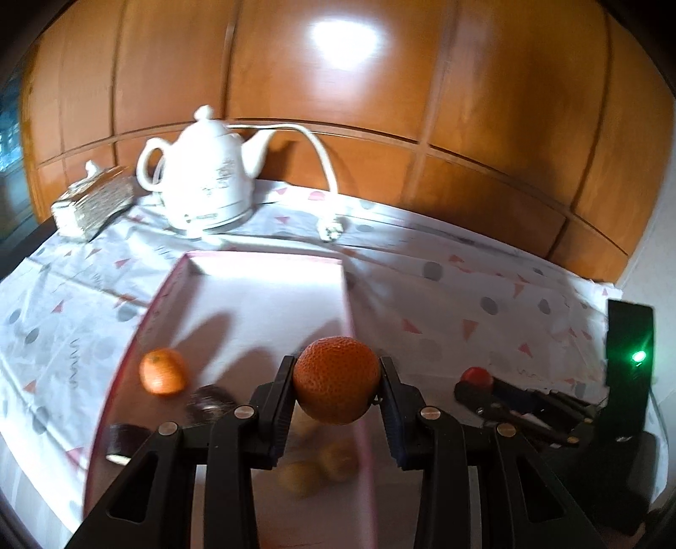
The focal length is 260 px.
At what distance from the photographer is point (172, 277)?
23.9 cm

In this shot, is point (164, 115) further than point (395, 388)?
Yes

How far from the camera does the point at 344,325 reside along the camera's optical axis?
0.247m

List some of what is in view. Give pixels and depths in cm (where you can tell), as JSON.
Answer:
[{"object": "patterned box", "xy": [93, 202]}, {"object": "tomato", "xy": [476, 375], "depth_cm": 18.4}, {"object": "pink tray", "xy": [262, 257], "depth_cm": 28.1}, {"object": "white teapot-shaped kettle", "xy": [203, 178], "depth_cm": 30.2}]

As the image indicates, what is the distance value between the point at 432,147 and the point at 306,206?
25.8 centimetres

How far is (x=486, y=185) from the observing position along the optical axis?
1.349ft

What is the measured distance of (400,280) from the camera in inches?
12.93

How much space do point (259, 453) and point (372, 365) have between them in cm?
5.7

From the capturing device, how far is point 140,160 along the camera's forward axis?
0.952 ft

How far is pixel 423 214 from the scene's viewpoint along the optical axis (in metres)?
0.478

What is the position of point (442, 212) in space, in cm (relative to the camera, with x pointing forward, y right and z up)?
(46.6, 21.2, 16.2)

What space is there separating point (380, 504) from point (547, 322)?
39.2 centimetres

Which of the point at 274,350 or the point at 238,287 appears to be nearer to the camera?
the point at 274,350

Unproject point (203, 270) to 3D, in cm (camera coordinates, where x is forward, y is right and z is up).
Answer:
(28.1, -15.7, 2.8)

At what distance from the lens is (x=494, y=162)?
377 mm

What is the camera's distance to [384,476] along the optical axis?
0.496 feet

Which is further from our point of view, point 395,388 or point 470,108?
point 470,108

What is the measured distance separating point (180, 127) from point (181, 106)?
0.051 meters
